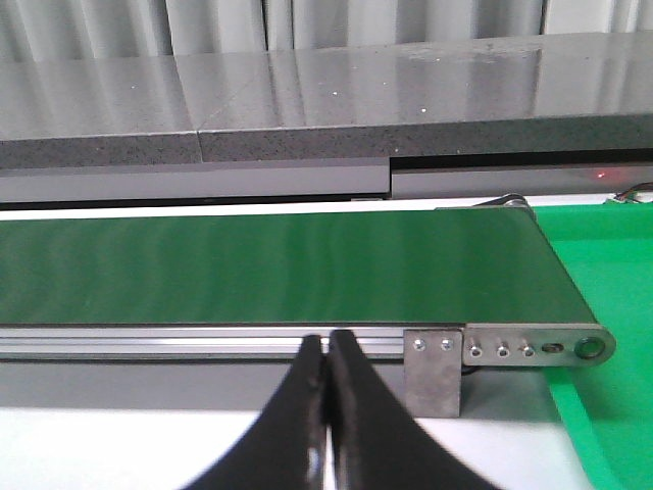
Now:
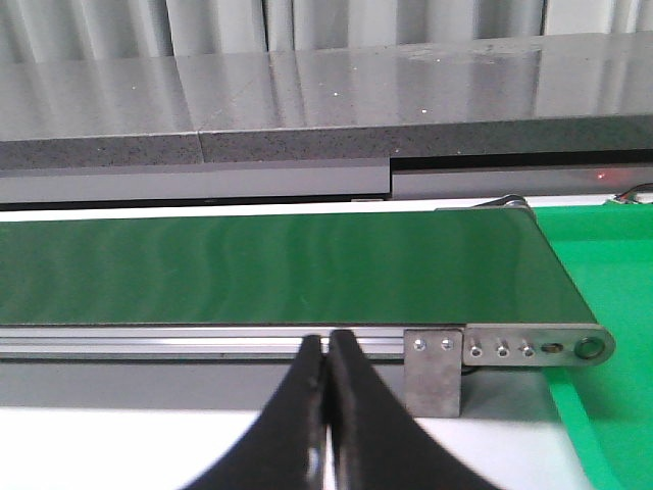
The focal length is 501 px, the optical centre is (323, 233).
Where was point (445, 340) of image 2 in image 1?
[445, 340]
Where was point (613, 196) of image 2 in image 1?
[613, 195]
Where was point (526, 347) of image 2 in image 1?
[527, 347]
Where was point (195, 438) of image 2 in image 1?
[194, 438]
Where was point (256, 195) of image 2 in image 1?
[255, 194]
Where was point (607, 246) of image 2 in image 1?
[607, 245]
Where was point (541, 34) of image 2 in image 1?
[540, 33]
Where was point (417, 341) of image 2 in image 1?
[417, 341]
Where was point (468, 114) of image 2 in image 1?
[468, 113]
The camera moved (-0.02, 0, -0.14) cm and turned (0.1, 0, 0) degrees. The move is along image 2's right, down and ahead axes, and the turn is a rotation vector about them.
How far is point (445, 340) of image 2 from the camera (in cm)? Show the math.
Same point in image 1: (445, 340)
Lens distortion: small
With the camera's turn undone = (445, 340) rotated by (-0.1, 0, 0) degrees = (445, 341)
Disparity in y = 341 − 340 = 1 px, too small to triangulate
Estimated depth ≈ 29.1 cm
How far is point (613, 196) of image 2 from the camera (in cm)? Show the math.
Same point in image 1: (613, 195)
Lens distortion: small
With the camera's turn undone = (613, 195) rotated by (-0.1, 0, 0) degrees = (613, 196)
Disparity in x = 613 − 613 = 0 px, too small to triangulate
Estimated depth ≈ 57.7 cm
